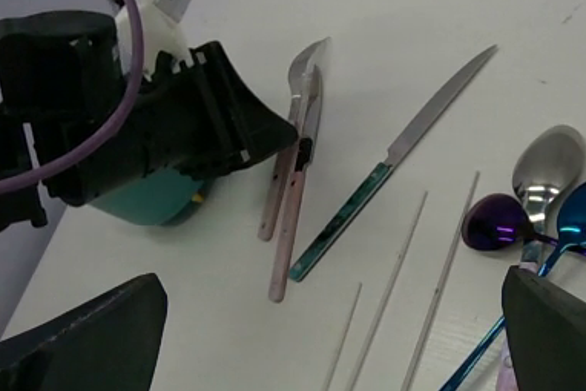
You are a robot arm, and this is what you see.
Q1. To slide the silver spoon at (551,163) away from the teal-handled knife at (424,120), which way do I push it, left or right, from the camera's view?
A1. Right.

Q2. If the frame were rotated by one half-turn, where would the silver spoon at (551,163) sit relative to the teal-handled knife at (424,120), right or left?
A2. Left.

